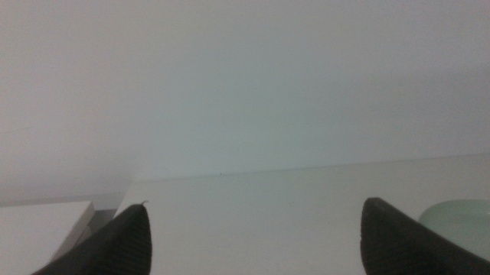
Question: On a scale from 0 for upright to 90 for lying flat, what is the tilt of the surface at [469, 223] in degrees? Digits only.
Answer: 83

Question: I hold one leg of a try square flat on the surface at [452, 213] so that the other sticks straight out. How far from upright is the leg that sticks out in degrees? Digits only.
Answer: 39

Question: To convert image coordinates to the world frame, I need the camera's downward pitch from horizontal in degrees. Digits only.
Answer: 21

